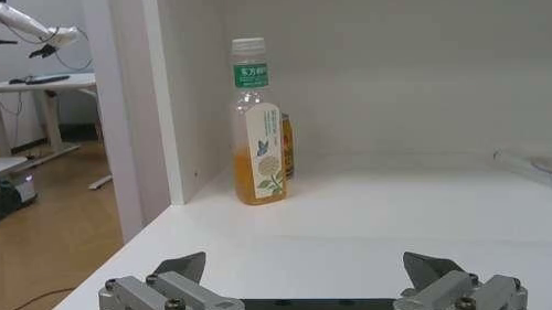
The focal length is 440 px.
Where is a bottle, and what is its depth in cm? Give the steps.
Position in the image: (257, 152)
Edges: (249, 39), (262, 203)
Span in the image = √((262 - 249)² + (203 - 39)²) = 165 px
Real span ≈ 20.1 cm
Distance = focal length × real span / span in the image = 440 × 20.1 / 165 = 53.6 cm
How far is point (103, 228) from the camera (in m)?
2.364
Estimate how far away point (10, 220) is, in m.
2.576
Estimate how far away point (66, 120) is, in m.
4.476
